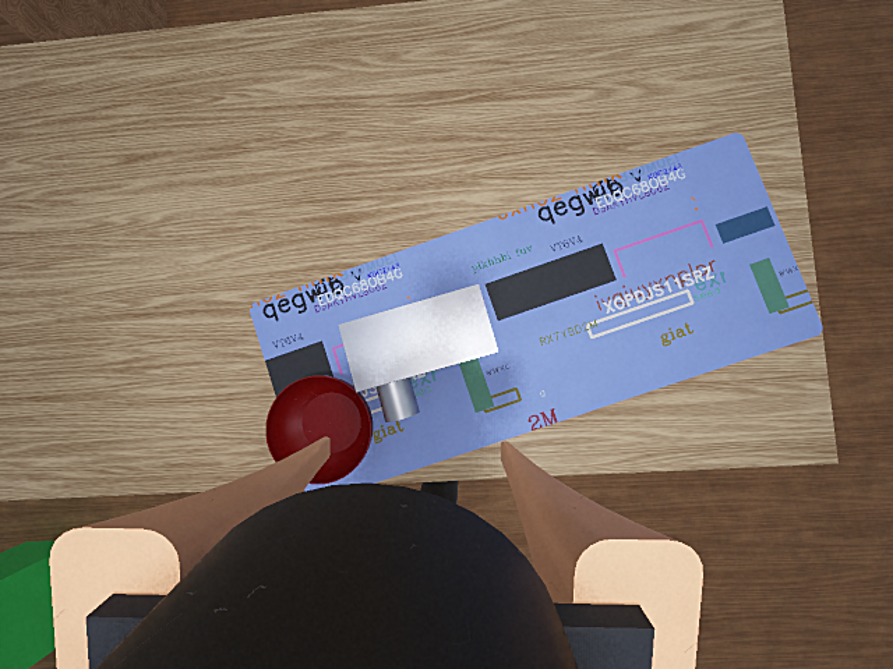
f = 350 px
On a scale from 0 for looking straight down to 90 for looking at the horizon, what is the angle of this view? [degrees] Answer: About 4 deg
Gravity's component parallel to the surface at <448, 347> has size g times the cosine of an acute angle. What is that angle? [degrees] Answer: About 90 deg
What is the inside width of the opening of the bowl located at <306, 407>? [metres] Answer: About 0.123 m
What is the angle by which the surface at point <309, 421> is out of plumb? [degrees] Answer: About 88 deg
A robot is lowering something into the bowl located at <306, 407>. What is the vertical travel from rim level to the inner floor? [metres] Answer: About 0.042 m
